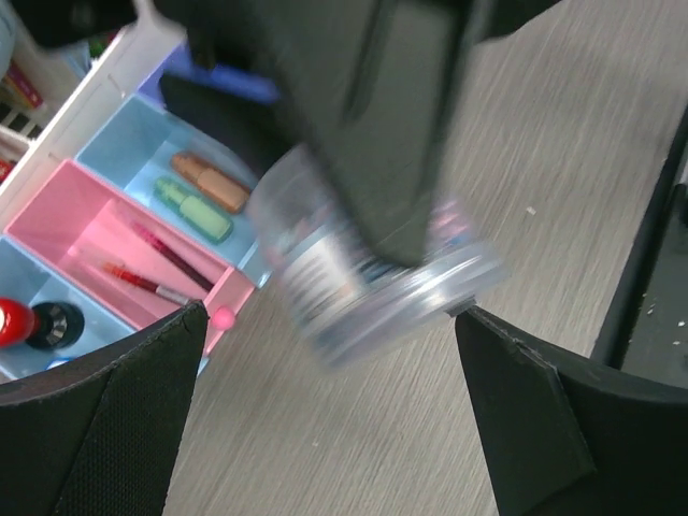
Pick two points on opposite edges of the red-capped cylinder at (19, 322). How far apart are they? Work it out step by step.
True size ≈ 2.9 cm
Edges: (19, 302), (19, 342)
Size in pixels = 342 - 302 = 40 px
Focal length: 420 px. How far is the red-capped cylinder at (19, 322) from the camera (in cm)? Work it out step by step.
Distance from the camera = focal length · true size / size in pixels = 420 · 2.9 / 40 = 30.4 cm
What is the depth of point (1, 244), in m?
0.311
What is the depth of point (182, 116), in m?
0.176
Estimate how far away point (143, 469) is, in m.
0.101
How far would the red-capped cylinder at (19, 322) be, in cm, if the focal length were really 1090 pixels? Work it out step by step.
Distance from the camera = focal length · true size / size in pixels = 1090 · 2.9 / 40 = 79.0 cm
